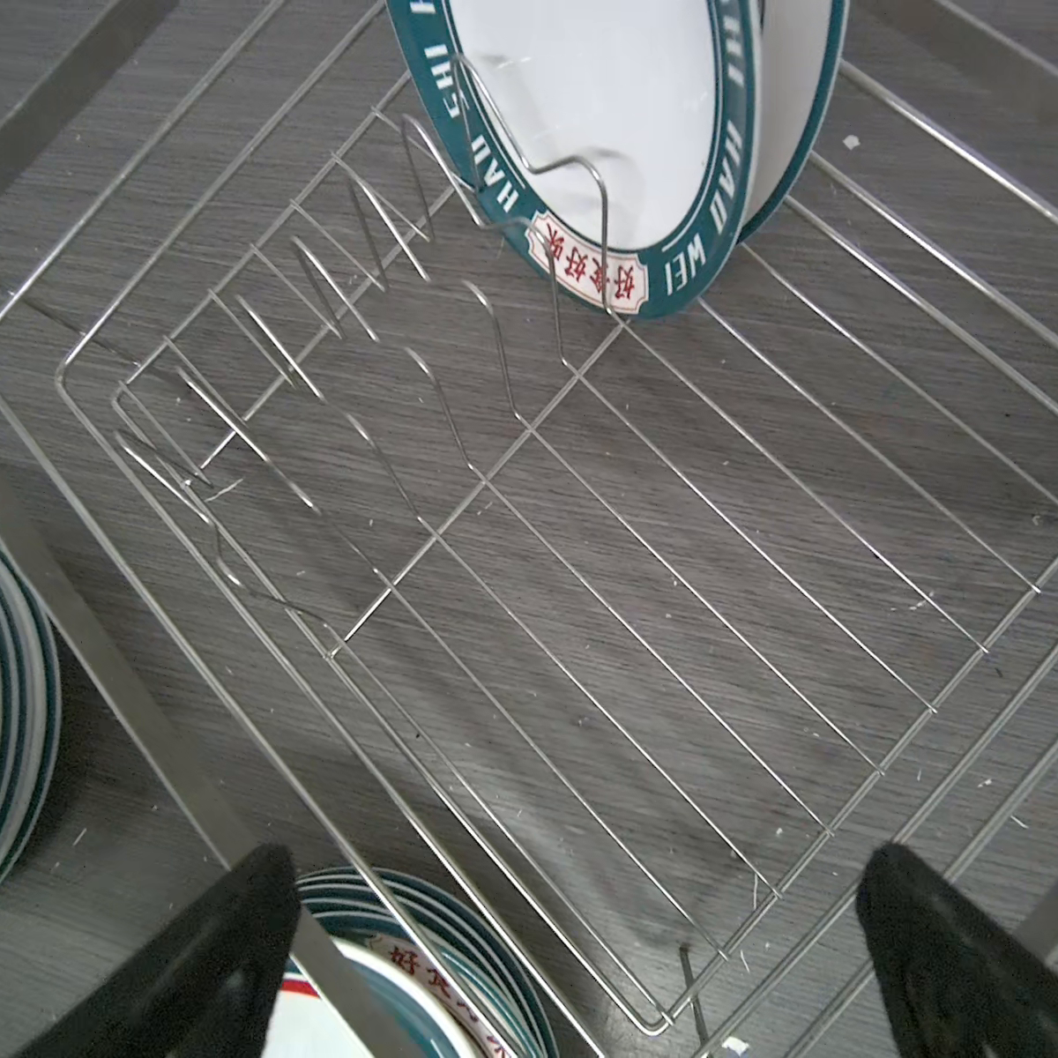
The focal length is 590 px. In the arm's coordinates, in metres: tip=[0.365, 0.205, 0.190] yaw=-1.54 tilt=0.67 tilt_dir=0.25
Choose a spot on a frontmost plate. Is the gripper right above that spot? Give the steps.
Frontmost plate: pixel (623, 85)
Spot straight below the gripper: (646, 730)
Gap right in the image ≈ 0.003 m
Gap up in the image ≈ 0.211 m
Image right, in the arm's axes = (cos(yaw), sin(yaw)) = (cos(-1.54), sin(-1.54)) = (0.031, -1.000)
Image up, in the arm's axes = (-sin(yaw), cos(yaw)) = (1.000, 0.031)
Move = gap right × image right + gap up × image up = 0.003 × (0.031, -1.000) + 0.211 × (1.000, 0.031) = (0.211, 0.004) m
Goal = tip + move = (0.365, 0.205) + (0.211, 0.004) = (0.576, 0.209) m
Length of the move = √(0.211² + 0.004²) = 0.211 m
Lined up (within 0.02 m)? 0.211 ≥ 0.02, so no
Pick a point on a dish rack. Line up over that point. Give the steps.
Dish rack: pixel (635, 585)
Spot straight below the gripper: (646, 730)
Gap right in the image ≈ -0.004 m
Gap up in the image ≈ 0.060 m
Image right, in the arm's axes = (cos(yaw), sin(yaw)) = (cos(-1.54), sin(-1.54)) = (0.031, -1.000)
Image up, in the arm's axes = (-sin(yaw), cos(yaw)) = (1.000, 0.031)
Move = gap right × image right + gap up × image up = -0.004 × (0.031, -1.000) + 0.060 × (1.000, 0.031) = (0.060, 0.006) m
Goal = tip + move = (0.365, 0.205) + (0.060, 0.006) = (0.425, 0.211) m
Length of the move = √(0.060² + 0.006²) = 0.060 m
Already lined up (within 0.02 m)? 0.060 ≥ 0.02, so no
